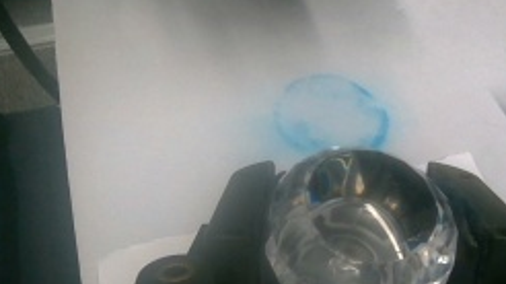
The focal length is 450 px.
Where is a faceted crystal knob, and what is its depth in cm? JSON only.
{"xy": [360, 243], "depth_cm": 8.2}
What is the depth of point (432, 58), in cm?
21.5
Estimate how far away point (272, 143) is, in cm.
18.2
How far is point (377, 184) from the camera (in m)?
0.088
